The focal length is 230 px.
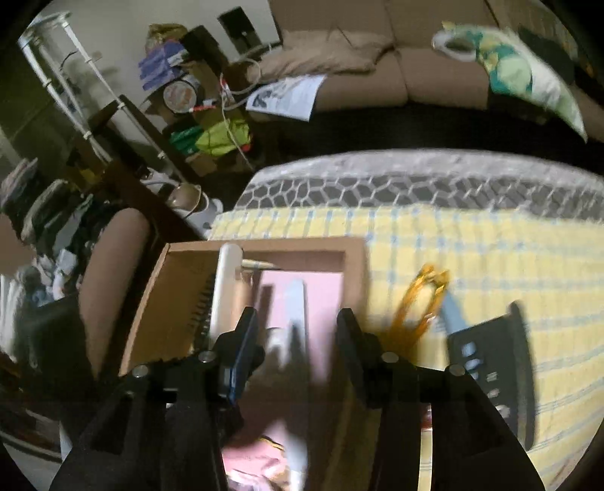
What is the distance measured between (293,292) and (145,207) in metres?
0.692

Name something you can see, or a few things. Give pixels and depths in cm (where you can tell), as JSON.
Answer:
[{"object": "flat black remote", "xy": [491, 359]}, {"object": "translucent orange clip", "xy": [427, 298], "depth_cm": 20.3}]

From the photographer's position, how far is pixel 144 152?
42.06 inches

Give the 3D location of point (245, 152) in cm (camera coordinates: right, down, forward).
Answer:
(-25.6, -49.0, 106.9)

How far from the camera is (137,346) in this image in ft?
0.658

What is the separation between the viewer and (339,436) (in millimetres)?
107

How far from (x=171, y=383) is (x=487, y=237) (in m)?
0.308

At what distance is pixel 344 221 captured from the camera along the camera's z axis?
0.955 feet

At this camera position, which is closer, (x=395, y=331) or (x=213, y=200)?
(x=395, y=331)

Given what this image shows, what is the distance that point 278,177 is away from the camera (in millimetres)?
397

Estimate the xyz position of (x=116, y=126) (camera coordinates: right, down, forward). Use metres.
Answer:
(-1.055, -0.728, 0.899)

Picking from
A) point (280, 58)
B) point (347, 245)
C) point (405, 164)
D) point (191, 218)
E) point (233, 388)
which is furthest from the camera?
point (191, 218)

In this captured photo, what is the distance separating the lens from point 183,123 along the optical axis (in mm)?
1200

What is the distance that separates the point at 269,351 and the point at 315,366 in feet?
0.150

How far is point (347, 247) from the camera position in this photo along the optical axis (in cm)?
16.5

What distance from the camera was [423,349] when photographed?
0.181 metres

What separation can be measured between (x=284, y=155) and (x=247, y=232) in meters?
0.752

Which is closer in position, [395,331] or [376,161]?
[395,331]
